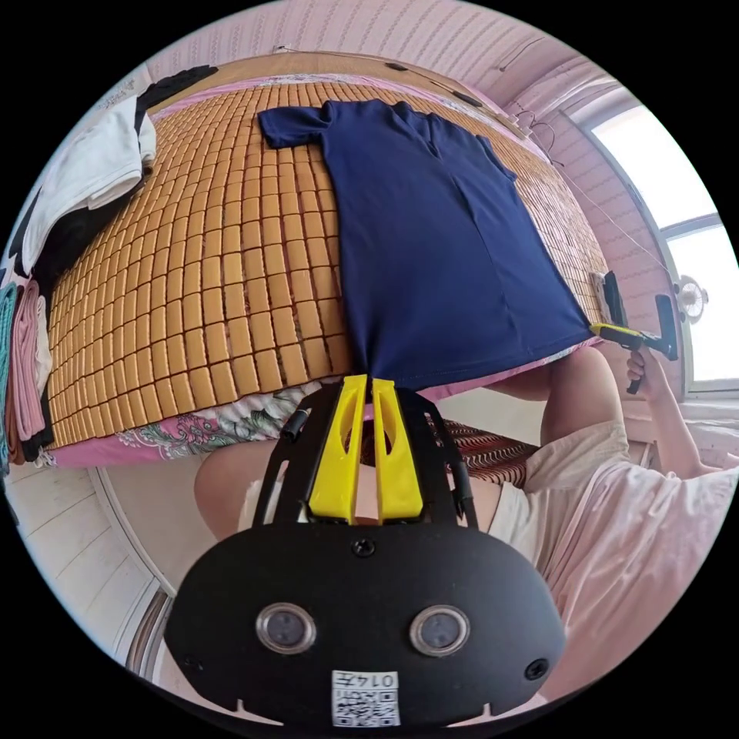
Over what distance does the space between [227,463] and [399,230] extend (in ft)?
1.06

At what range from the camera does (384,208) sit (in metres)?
0.23

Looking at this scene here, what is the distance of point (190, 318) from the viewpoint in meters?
0.16

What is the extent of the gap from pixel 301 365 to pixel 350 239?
0.15 meters

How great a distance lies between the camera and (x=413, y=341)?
0.743 ft

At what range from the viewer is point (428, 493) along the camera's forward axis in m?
0.06

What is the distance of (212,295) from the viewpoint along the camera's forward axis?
0.17m

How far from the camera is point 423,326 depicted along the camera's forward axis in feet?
0.76

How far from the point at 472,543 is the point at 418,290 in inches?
9.37

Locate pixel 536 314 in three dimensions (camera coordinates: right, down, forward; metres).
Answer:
(0.273, -0.106, 0.293)

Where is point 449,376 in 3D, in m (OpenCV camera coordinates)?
(0.088, -0.002, 0.240)

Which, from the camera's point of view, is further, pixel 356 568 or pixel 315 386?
pixel 315 386

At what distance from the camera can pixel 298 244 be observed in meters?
0.20

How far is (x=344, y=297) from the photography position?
0.21 m

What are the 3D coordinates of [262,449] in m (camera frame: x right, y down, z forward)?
(-0.110, 0.071, 0.192)

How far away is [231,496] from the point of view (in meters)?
0.16

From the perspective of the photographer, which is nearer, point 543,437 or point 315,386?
point 315,386

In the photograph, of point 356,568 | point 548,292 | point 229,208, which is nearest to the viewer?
point 356,568

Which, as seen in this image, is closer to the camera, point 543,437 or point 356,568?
point 356,568

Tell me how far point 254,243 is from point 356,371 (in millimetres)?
178

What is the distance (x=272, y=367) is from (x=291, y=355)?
0.02 m

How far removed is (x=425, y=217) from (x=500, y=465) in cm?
39.8

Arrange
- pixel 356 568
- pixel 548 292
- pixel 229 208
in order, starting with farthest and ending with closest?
pixel 548 292 → pixel 229 208 → pixel 356 568
